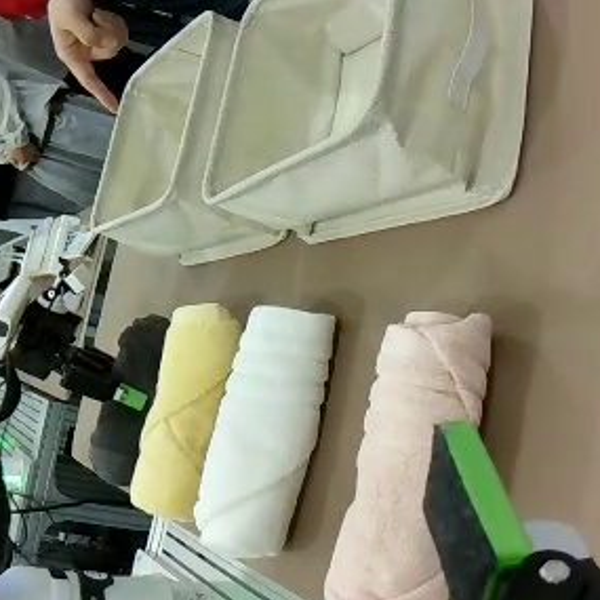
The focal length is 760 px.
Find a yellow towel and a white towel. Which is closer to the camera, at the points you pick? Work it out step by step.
Yellow towel: at (198, 346), depth ~ 76.7 cm
White towel: at (264, 436), depth ~ 60.1 cm
Comparison: 60.1 < 76.7
Closer to the camera: white towel
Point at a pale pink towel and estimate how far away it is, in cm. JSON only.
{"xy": [386, 594], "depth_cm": 41.1}
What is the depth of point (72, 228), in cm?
238.7
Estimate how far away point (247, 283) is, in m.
0.84
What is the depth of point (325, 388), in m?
0.65
